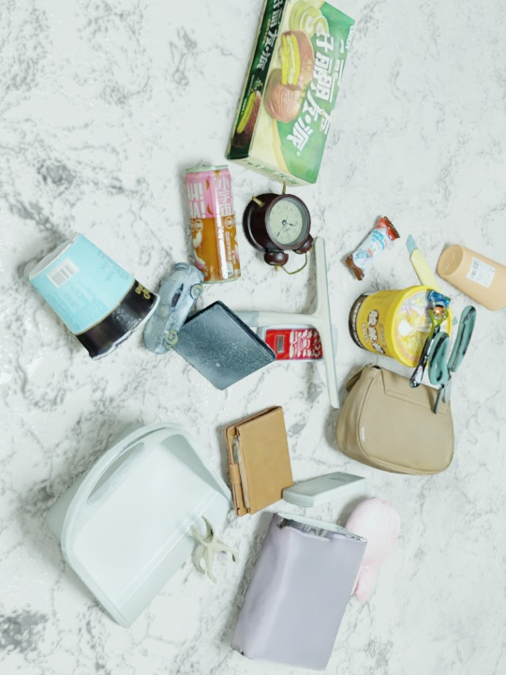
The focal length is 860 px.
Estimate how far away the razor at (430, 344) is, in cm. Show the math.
Edge pixels: (437, 291), (418, 386)
Real size across the line of sight: about 13.8 cm
Size in the image = sqrt((437 - 418)^2 + (386 - 291)^2) = 97 px
Distance = focal length * real size / size in the image = 860 * 13.8 / 97 = 122.4 cm
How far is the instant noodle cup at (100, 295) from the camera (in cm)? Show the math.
Edge pixels: (56, 246), (130, 336)
Real size across the line of sight: about 13.3 cm
Size in the image = sqrt((130 - 56)^2 + (336 - 246)^2) = 117 px
Distance = focal length * real size / size in the image = 860 * 13.3 / 117 = 97.8 cm
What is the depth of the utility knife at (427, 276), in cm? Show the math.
Edge pixels: (410, 235), (440, 323)
Real size across the line of sight: about 14.8 cm
Size in the image = sqrt((440 - 410)^2 + (323 - 235)^2) = 93 px
Distance = focal length * real size / size in the image = 860 * 14.8 / 93 = 136.9 cm
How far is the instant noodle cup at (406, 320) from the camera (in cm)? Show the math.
Edge pixels: (348, 324), (451, 324)
Real size across the line of sight: about 15.2 cm
Size in the image = 451 - 348 = 103 px
Distance = focal length * real size / size in the image = 860 * 15.2 / 103 = 126.9 cm
